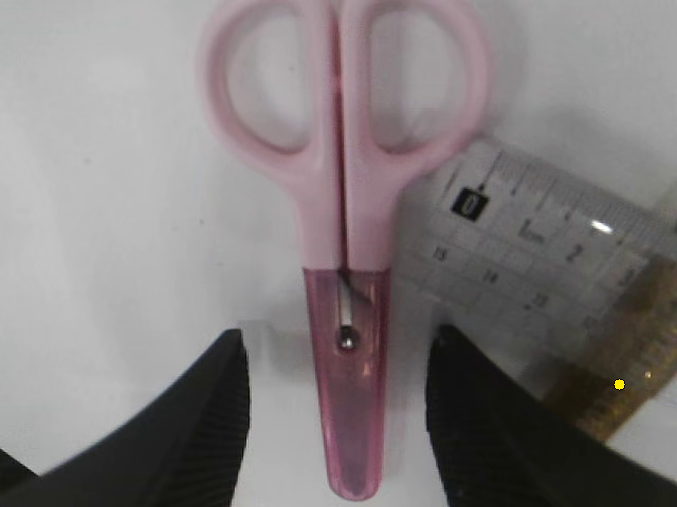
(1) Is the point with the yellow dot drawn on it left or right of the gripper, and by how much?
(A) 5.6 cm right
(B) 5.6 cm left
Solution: A
